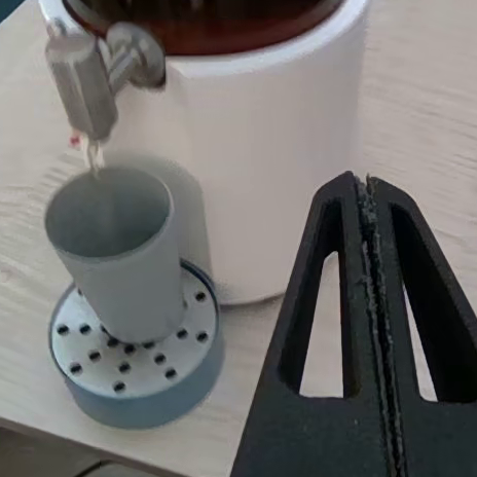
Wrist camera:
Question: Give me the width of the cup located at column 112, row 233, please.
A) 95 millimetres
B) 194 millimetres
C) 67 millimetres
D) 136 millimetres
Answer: C)

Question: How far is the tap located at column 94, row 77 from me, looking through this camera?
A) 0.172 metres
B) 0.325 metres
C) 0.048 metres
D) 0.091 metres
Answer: B)

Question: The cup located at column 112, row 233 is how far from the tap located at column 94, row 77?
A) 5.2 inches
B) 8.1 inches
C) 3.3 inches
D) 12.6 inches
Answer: A)

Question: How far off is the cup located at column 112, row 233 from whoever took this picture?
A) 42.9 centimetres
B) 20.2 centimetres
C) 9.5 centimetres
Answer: A)

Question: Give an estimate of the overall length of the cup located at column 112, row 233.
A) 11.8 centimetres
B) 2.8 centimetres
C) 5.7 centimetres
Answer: A)

